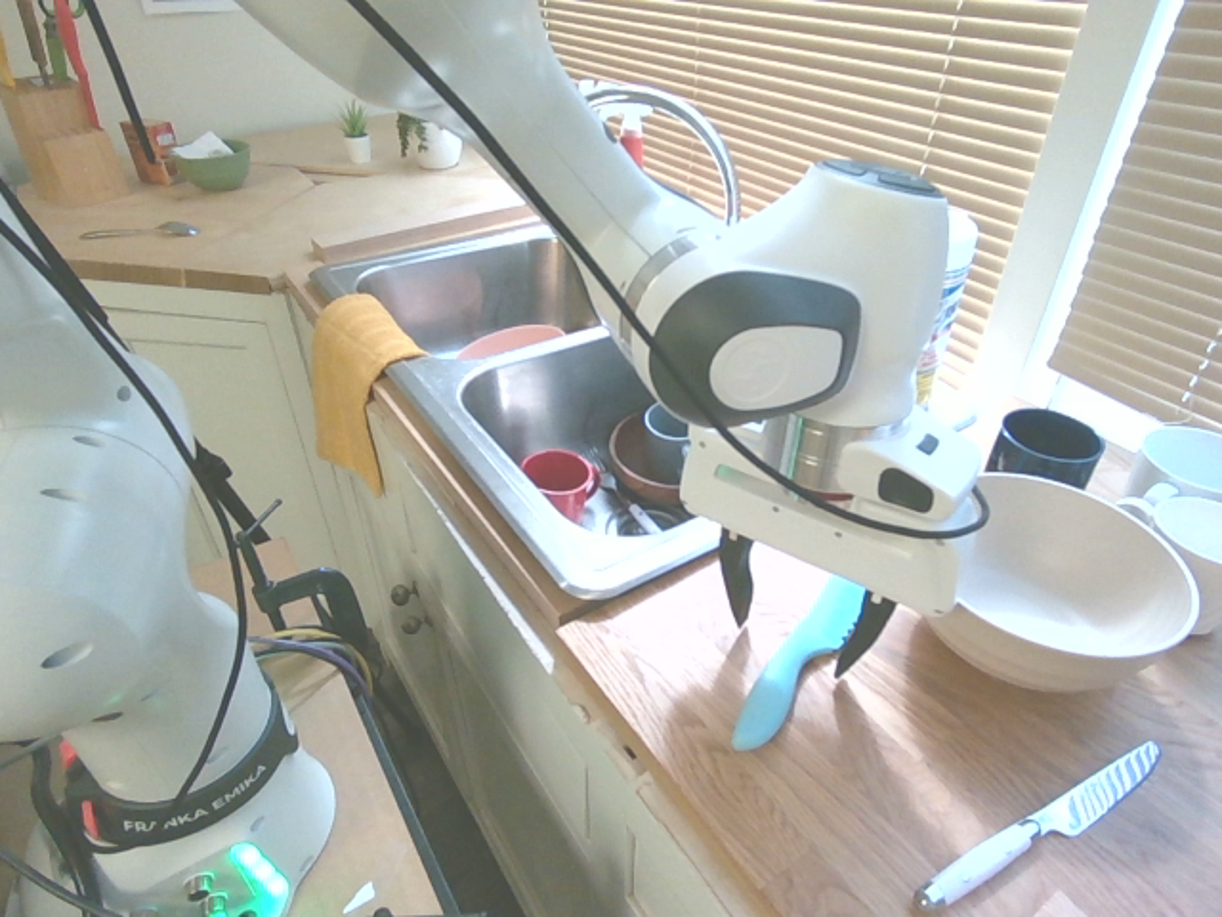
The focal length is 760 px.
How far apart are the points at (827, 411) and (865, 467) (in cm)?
4.0
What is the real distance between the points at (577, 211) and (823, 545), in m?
0.261
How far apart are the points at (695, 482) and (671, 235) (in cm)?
19.7
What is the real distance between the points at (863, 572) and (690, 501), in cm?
13.2
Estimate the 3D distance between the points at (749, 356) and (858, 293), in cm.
6.7
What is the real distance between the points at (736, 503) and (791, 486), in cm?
6.0
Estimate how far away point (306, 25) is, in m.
0.262
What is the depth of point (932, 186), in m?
0.375
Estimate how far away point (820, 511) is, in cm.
49.0
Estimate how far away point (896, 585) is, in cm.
47.5
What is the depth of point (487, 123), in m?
0.376
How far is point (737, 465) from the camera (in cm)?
51.7
